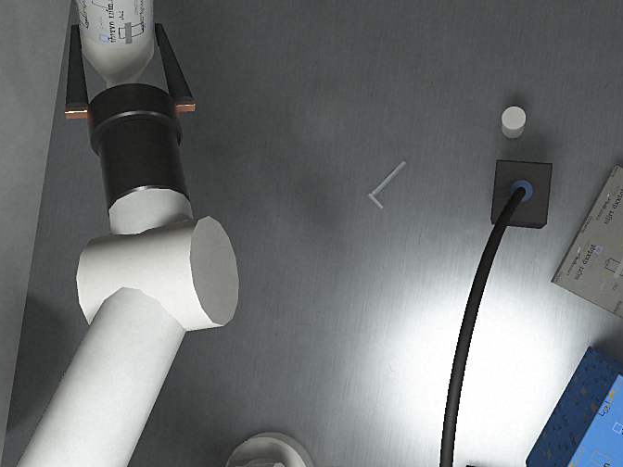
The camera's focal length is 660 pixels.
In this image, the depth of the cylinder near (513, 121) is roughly 784 mm.
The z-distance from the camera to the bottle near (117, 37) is 680 mm.
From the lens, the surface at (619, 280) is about 762 mm away.
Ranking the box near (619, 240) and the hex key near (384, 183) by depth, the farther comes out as the hex key.
